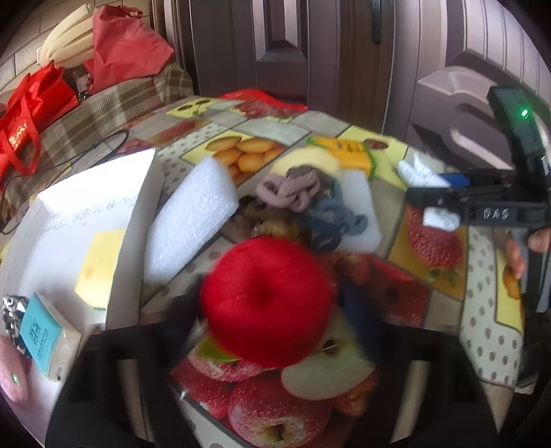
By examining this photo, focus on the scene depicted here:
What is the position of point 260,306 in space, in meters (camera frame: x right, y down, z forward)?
(-0.005, 0.034, 0.087)

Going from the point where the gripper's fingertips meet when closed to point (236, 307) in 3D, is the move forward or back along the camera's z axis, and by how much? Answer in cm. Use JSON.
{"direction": "back", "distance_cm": 4.5}

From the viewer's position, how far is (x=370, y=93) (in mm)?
362

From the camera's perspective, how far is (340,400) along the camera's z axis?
0.277ft

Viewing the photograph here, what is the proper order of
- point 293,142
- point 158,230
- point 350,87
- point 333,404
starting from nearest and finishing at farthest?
point 333,404 → point 158,230 → point 293,142 → point 350,87

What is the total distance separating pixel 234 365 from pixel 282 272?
6.7 cm

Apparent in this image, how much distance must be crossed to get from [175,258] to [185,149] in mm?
216

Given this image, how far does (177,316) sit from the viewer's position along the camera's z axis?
7.7cm

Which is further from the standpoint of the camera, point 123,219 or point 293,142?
point 293,142

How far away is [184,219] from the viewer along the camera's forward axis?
12.5 centimetres

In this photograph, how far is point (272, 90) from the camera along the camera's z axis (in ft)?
2.097

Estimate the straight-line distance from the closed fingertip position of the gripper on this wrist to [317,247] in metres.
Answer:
0.039

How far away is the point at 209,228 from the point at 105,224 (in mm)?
156

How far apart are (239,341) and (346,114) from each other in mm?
571

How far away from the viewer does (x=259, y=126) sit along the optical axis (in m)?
0.309

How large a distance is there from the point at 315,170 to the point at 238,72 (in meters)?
0.791

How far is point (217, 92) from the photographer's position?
66.6cm

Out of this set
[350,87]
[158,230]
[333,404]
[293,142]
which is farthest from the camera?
[350,87]

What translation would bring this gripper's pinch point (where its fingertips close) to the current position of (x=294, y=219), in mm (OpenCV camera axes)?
(14, -39, -3)

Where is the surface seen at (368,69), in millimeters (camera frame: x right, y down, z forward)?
(202, -326, 317)

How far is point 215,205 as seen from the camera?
112mm

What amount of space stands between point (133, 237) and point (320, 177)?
13.6 centimetres

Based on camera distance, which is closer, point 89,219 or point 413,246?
point 413,246

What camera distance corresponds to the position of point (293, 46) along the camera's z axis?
473 mm

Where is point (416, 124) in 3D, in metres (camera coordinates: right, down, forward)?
(0.377, -0.265, 0.411)

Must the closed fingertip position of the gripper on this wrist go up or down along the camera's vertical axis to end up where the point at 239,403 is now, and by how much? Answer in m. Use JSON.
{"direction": "down", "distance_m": 0.065}
